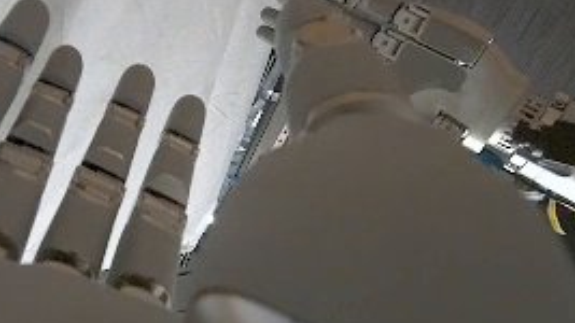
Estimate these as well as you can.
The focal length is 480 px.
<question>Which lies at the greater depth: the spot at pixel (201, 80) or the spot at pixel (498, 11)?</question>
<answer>The spot at pixel (498, 11)</answer>
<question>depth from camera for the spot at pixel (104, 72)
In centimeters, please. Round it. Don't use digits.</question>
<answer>Eighty centimetres</answer>
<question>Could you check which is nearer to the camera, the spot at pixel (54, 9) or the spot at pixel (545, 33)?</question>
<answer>The spot at pixel (54, 9)</answer>
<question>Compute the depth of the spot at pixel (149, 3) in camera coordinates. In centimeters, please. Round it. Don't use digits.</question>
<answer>Eighty-one centimetres</answer>
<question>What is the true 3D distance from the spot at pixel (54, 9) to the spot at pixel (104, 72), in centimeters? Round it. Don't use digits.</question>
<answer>Fifteen centimetres</answer>
